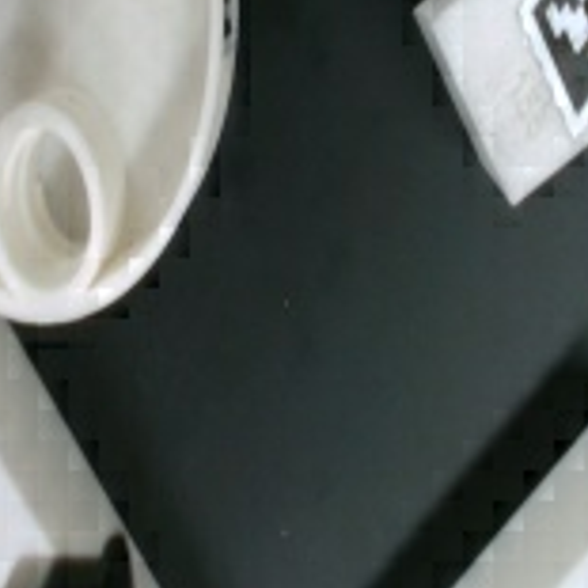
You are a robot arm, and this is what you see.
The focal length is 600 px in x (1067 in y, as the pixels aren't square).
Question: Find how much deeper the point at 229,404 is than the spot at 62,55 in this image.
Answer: about 1.1 inches

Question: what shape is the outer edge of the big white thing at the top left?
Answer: it's curved, like part of a circle or oval.

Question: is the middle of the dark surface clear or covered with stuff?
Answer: clear, nothing sitting there

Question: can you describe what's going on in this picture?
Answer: it's a blurry close view of a dark, flat surface with pale edges along the bottom. a big rounded white piece with a ring-like part is at the top left, and a whitish block with a black and white pattern pokes in at the top right.

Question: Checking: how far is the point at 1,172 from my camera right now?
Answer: about 6.6 inches

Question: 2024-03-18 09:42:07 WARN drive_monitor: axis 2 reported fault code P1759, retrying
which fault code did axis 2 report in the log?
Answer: axis 2 reported fault code P1759.

